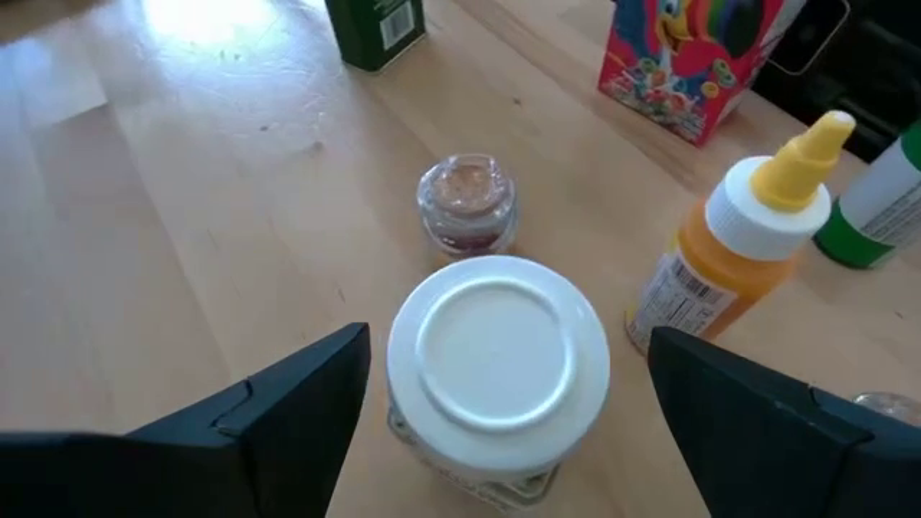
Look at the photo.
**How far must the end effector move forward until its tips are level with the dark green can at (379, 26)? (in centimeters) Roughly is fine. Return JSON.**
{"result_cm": 22}

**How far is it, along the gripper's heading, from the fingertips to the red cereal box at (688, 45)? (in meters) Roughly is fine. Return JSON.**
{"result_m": 0.15}

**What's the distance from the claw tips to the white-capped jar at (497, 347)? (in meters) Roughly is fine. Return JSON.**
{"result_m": 0.02}

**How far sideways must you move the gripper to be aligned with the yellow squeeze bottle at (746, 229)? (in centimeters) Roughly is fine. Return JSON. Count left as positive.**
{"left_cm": -7}

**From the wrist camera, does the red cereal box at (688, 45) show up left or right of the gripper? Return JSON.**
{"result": "right"}

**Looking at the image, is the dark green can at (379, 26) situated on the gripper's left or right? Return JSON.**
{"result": "left"}

